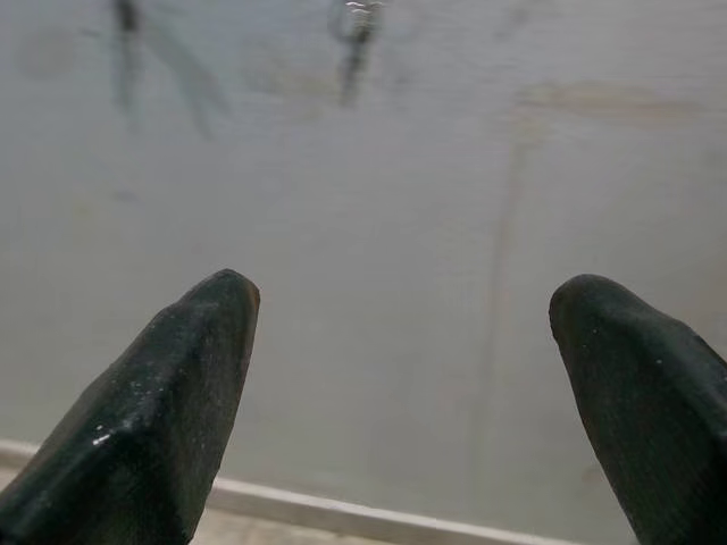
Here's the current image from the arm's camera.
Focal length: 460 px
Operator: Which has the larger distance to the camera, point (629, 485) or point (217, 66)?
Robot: Point (217, 66)
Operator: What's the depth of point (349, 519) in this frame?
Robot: Approximately 86.1 centimeters
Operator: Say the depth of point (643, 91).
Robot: Approximately 42.3 centimeters
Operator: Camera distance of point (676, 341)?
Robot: Approximately 7.0 centimeters
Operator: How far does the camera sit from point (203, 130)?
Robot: Approximately 52.3 centimeters
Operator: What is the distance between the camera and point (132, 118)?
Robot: Approximately 53.2 centimeters
